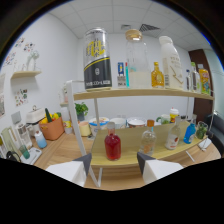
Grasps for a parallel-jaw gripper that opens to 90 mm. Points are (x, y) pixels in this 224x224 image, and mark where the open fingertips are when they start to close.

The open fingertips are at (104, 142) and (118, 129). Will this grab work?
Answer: Yes

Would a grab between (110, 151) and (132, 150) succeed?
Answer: No

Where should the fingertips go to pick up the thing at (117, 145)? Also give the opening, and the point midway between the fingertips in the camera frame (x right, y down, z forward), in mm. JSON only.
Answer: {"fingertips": [[102, 137], [120, 136]], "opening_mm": 40, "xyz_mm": [0, 54, 189]}

